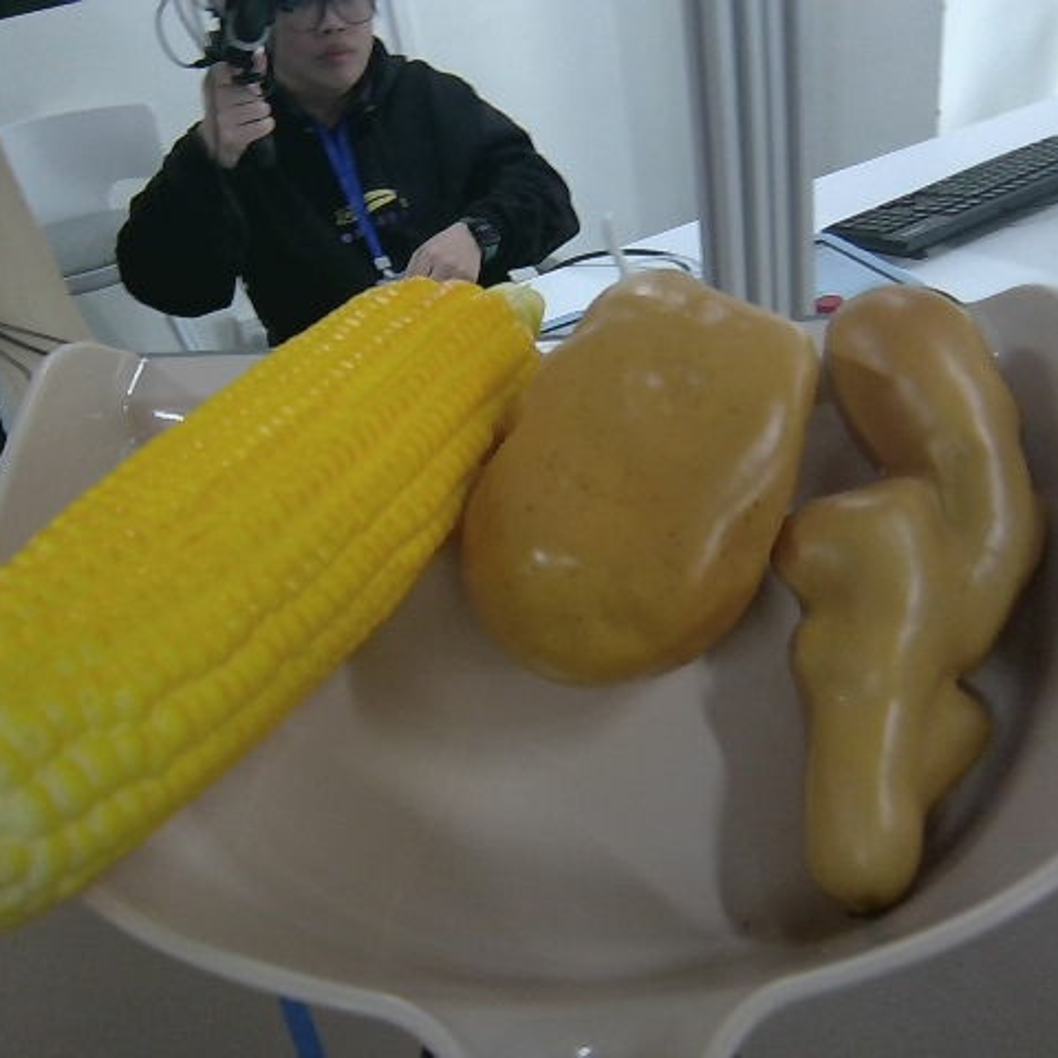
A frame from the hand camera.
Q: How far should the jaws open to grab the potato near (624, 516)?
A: 5.2 centimetres, roughly.
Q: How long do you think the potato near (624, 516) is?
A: 8.0 centimetres or so.
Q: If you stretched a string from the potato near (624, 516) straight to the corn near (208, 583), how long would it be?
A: 7.3 centimetres
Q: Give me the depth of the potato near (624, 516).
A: I'd estimate 18.5 centimetres.
